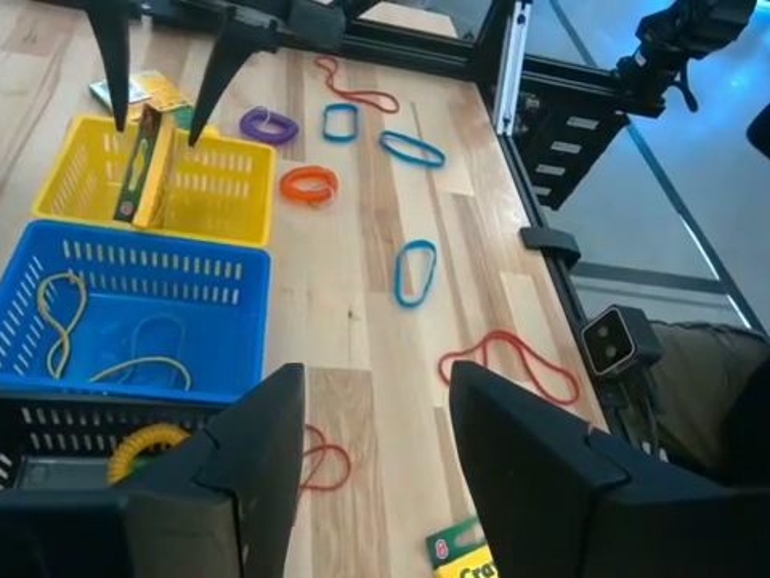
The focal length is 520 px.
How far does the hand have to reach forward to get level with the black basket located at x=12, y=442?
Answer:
13.7 cm
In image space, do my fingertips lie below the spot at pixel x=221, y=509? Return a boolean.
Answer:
False
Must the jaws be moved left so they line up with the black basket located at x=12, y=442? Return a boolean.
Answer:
True
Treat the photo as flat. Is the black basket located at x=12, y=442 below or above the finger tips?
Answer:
Below
